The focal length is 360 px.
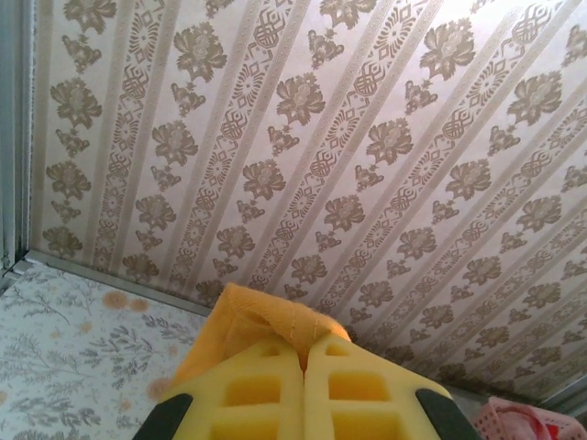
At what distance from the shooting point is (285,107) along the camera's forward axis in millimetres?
490

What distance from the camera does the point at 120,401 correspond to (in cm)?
49.9

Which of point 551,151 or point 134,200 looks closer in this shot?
point 551,151

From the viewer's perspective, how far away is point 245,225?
60.2cm

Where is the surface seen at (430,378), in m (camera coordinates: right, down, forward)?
(0.309, 0.363, 0.817)

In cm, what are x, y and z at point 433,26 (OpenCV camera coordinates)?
(16.5, -23.5, 42.7)

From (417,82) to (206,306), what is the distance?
0.547 m

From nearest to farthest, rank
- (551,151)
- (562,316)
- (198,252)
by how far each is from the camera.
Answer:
(551,151), (198,252), (562,316)

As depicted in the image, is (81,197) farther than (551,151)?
Yes

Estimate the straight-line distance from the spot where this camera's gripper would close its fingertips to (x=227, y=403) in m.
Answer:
0.030

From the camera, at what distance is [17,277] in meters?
0.578

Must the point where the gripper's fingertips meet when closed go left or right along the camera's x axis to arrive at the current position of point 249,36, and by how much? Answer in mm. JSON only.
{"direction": "left", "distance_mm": 60}

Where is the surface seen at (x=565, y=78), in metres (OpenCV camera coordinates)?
(0.345, -0.183, 0.454)

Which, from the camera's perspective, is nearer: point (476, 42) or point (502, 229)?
point (476, 42)

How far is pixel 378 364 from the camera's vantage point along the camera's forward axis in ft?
0.242

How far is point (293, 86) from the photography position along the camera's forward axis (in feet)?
1.554

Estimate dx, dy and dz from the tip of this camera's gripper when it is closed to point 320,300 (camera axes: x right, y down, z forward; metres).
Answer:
(0.044, 0.120, 0.599)

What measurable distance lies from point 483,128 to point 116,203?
0.575m

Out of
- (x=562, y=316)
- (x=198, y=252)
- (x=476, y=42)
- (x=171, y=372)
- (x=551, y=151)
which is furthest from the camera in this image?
(x=562, y=316)

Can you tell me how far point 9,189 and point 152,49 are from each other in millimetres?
323

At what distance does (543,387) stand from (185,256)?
2.813 ft

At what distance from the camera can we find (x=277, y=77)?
468mm

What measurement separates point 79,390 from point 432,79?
0.635 metres

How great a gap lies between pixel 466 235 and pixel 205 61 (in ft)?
1.583

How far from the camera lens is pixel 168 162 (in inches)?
21.38

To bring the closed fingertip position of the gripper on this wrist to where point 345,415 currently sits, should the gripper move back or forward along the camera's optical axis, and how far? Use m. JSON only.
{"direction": "back", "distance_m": 0.035}

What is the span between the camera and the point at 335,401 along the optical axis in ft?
0.202
